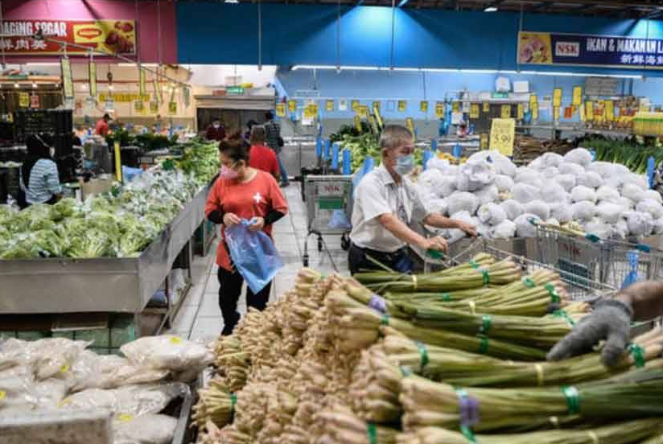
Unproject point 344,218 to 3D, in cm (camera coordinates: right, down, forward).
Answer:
(18, -5, 857)

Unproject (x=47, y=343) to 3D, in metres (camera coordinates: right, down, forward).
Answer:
(-1.35, 0.57, 3.12)

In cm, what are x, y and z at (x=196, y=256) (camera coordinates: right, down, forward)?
(-191, 49, 929)

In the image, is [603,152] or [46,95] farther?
[46,95]

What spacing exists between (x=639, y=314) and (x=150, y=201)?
5.20 meters

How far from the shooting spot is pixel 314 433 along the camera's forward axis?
1.54m

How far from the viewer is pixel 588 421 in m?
1.36

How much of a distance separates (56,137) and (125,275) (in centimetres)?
726

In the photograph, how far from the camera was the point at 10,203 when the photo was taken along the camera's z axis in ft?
20.3

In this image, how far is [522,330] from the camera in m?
1.65

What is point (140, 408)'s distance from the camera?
8.77ft

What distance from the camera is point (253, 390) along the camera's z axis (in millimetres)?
2072

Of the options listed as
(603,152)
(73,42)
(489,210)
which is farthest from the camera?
(73,42)

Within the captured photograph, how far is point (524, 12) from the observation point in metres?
16.1

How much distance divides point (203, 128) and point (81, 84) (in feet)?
16.8

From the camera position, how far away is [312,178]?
8225 mm

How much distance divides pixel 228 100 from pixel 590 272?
1611 cm

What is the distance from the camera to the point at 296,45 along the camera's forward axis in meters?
15.4

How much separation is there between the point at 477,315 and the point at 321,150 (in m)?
12.8

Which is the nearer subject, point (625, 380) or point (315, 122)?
point (625, 380)

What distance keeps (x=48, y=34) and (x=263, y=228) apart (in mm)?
11648

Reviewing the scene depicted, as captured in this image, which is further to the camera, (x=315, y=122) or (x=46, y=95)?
(x=46, y=95)

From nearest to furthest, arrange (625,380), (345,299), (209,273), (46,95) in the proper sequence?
(625,380) < (345,299) < (209,273) < (46,95)
